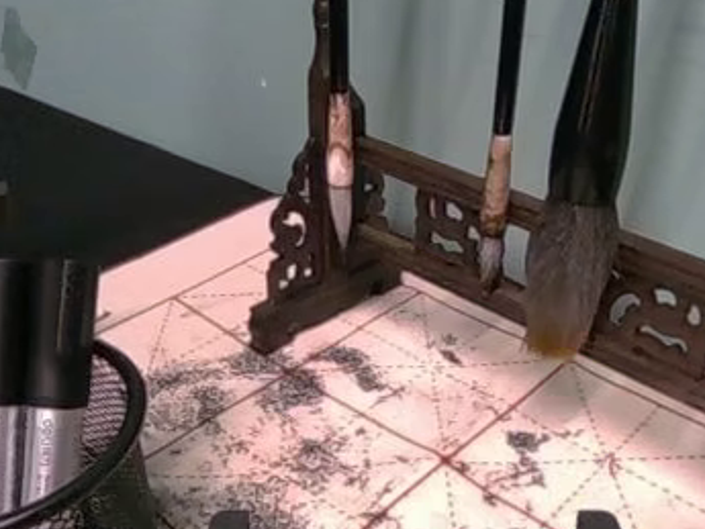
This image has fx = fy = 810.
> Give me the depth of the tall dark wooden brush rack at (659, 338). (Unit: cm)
29.4 cm.
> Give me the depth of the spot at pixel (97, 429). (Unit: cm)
26.6 cm.
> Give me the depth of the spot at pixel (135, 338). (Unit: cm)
42.1 cm.
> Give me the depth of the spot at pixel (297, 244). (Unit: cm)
40.2 cm.
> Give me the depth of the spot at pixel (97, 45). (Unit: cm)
66.8 cm.
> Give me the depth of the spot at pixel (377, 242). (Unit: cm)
38.6 cm.
